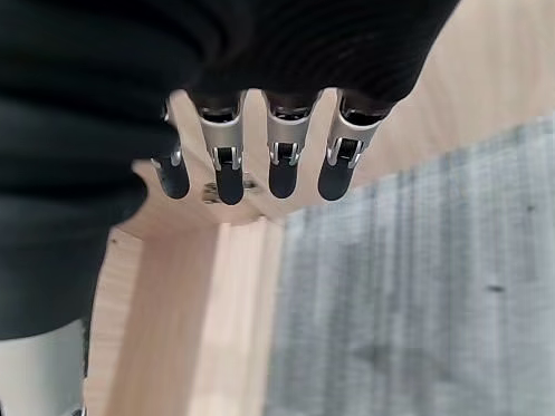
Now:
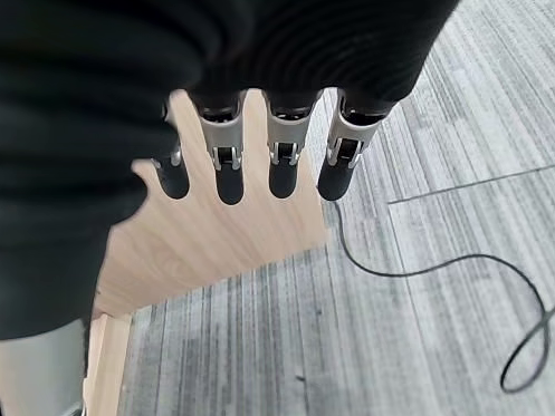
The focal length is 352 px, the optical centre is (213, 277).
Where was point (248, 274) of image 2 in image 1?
[427, 166]
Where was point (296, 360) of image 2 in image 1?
[490, 267]
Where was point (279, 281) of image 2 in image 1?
[472, 171]
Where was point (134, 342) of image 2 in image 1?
[287, 247]
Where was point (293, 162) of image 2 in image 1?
on the gripper
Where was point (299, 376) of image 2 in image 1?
[494, 285]
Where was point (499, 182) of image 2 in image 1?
out of view
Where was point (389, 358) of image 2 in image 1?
out of view
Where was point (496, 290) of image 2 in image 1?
out of view
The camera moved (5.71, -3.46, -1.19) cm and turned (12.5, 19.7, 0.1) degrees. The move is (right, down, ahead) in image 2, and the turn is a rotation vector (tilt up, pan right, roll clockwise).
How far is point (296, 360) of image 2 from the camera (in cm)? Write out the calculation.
Same point in image 1: (490, 267)
Lens distortion: small
Corrected for the turn = (490, 267) rotated by (-12.5, -19.7, -0.1) degrees = (333, 340)
Shift in x = 333 − 296 = 37 px
Pixels from centre = 333 − 213 = 120 px
Depth = (focal length × move right − pixels from centre × move ahead) ÷ shift = (352 × 5.71 − 120 × (-1.19)) ÷ 37 = (2009.92 − (-142.8)) ÷ 37 = 2152.72 ÷ 37 = 58.2 cm
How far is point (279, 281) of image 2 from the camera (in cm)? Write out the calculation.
Same point in image 1: (472, 171)
Lens distortion: small
Corrected for the turn = (472, 171) rotated by (-12.5, -19.7, -0.1) degrees = (312, 261)
Shift in x = 312 − 279 = 33 px
Pixels from centre = 312 − 213 = 99 px
Depth = (focal length × move right − pixels from centre × move ahead) ÷ shift = (352 × 5.71 − 99 × (-1.19)) ÷ 33 = (2009.92 − (-117.81)) ÷ 33 = 2127.73 ÷ 33 = 64.5 cm
